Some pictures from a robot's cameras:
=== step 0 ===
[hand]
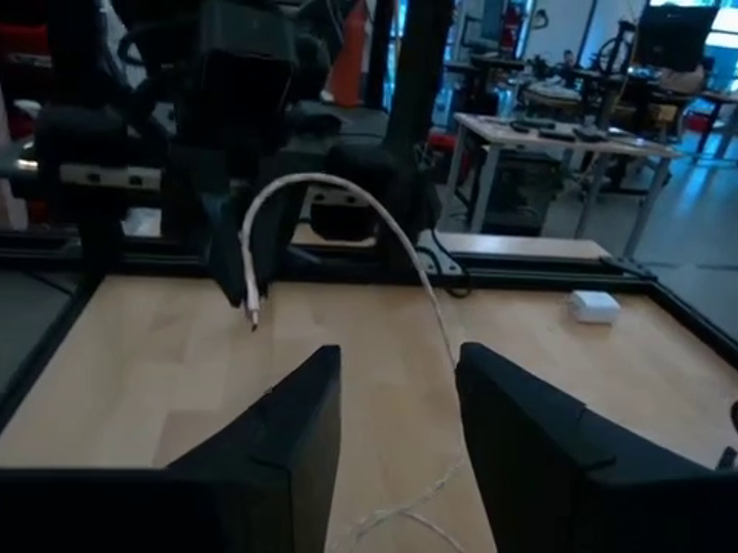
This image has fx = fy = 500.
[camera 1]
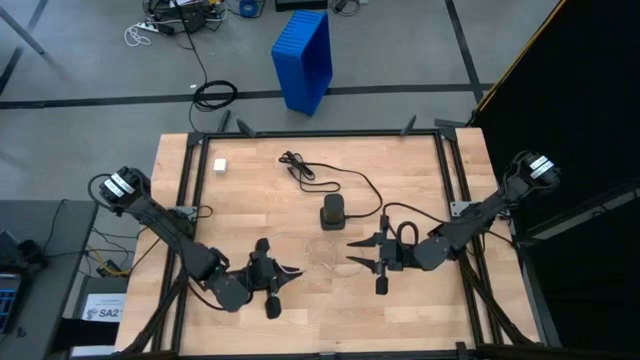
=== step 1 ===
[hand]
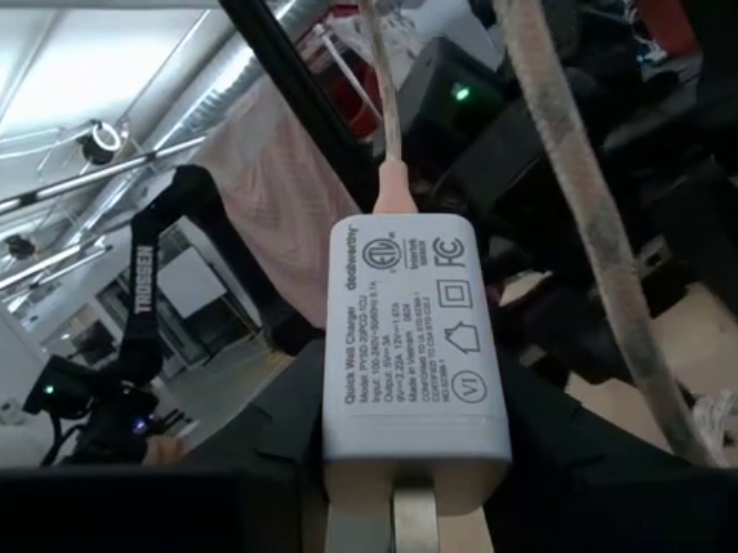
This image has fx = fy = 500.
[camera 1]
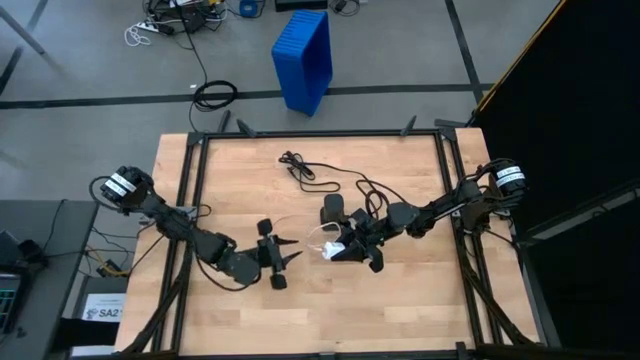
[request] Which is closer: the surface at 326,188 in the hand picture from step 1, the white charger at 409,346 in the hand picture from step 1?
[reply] The white charger at 409,346 in the hand picture from step 1.
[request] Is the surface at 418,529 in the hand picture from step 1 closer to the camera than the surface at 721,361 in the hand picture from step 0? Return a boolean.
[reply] True
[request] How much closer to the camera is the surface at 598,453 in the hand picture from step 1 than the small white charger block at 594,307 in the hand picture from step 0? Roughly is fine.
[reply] 0.6 metres.
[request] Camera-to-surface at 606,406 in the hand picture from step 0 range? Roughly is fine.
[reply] 0.5 metres.
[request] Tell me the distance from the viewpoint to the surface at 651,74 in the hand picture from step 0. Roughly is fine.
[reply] 3.7 metres.
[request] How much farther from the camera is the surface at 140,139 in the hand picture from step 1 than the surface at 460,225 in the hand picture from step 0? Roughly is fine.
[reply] 1.9 metres.
